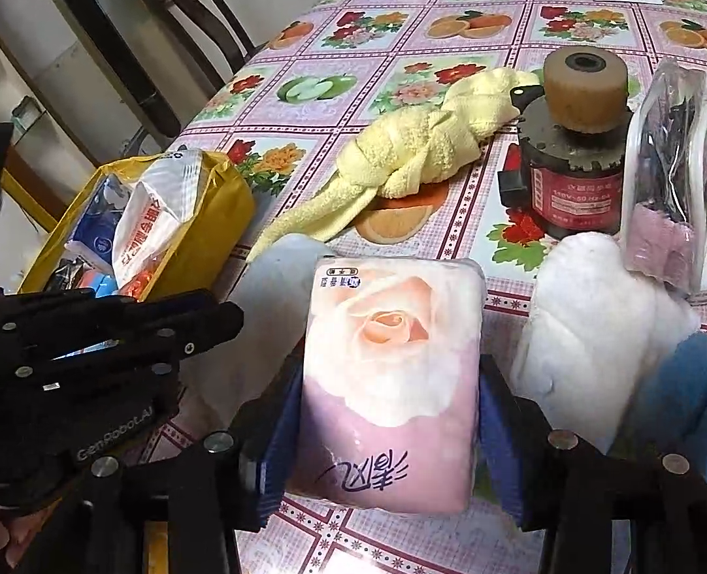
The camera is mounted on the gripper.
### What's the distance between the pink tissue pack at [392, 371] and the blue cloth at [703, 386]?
0.097 meters

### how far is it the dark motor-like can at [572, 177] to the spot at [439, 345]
0.094 meters

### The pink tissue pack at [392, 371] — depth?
0.107 meters

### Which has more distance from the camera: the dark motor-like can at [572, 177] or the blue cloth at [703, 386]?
The dark motor-like can

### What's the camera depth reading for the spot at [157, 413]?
0.111 meters

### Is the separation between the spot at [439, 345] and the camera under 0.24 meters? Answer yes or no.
Yes

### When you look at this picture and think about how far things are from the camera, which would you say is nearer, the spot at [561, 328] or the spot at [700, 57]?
The spot at [561, 328]

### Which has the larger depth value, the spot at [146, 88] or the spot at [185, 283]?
The spot at [146, 88]

